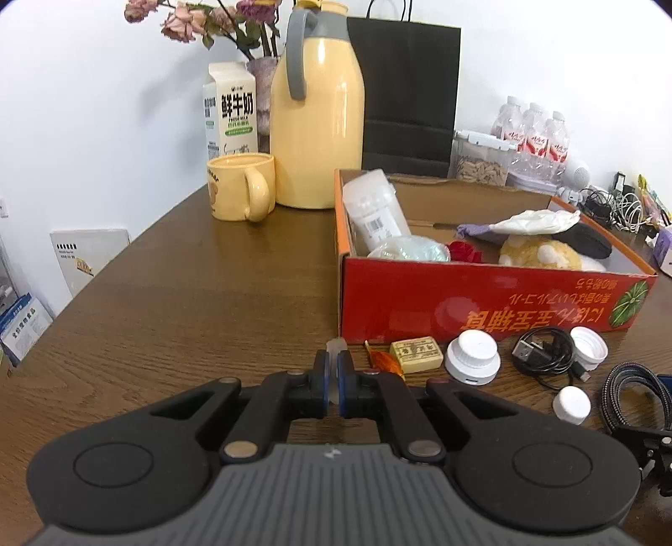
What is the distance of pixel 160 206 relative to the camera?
72.9 cm

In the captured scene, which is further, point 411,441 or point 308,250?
point 308,250

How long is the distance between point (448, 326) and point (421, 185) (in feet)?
0.760

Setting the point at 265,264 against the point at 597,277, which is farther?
the point at 265,264

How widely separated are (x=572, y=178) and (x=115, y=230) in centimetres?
124.1

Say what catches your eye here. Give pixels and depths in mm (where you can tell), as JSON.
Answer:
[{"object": "small translucent strip", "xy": [336, 351]}, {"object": "orange wrapper", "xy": [384, 361]}, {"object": "red cardboard box", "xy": [483, 309], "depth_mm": 199}, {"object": "brown wooden worktop", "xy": [177, 303], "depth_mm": 255}]

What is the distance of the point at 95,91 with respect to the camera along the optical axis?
54.4 cm

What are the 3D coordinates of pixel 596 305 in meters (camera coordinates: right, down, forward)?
(0.230, 0.022, 0.202)

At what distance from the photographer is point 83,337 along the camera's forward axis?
205 mm

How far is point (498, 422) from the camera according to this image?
6.3cm

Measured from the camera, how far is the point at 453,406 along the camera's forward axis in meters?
0.075

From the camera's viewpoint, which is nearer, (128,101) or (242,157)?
(242,157)

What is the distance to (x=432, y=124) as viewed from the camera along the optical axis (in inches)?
19.33

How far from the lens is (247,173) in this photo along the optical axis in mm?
363

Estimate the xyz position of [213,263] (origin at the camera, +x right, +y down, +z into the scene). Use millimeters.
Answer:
(-126, -18, 314)

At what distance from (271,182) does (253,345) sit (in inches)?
10.63

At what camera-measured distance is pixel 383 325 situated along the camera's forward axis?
0.677 ft

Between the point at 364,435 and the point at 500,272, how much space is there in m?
0.130
